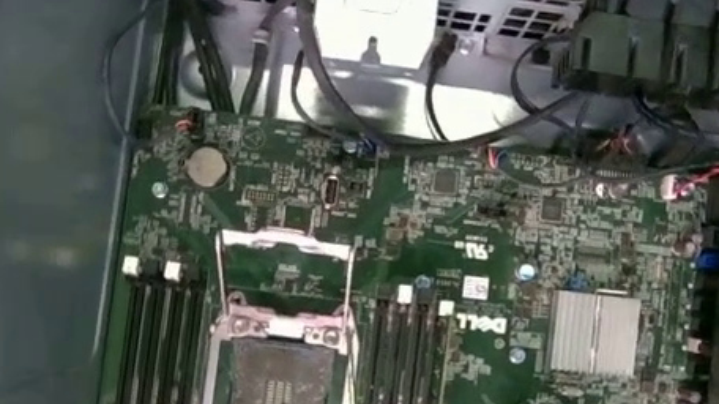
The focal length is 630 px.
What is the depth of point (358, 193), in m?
0.327
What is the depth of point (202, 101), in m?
0.341
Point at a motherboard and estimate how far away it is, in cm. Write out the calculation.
Location: (440, 286)
Endpoints: (108, 329), (683, 393)
Size in the image = sqrt((683 - 108)^2 + (393 - 329)^2) = 579 px
True size ≈ 30.2 cm
Distance = focal length * true size / size in the image = 630 * 30.2 / 579 = 32.9 cm
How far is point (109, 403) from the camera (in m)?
0.316
